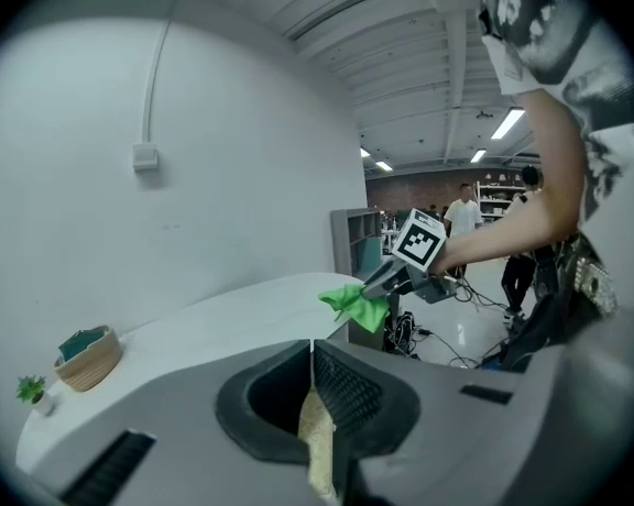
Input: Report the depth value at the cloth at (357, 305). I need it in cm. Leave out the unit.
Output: 34.4
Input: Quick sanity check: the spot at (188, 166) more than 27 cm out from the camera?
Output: yes
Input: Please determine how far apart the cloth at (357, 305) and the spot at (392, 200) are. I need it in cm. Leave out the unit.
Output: 545.8
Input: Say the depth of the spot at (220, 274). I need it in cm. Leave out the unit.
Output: 65.3
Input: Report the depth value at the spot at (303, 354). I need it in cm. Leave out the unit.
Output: 9.3
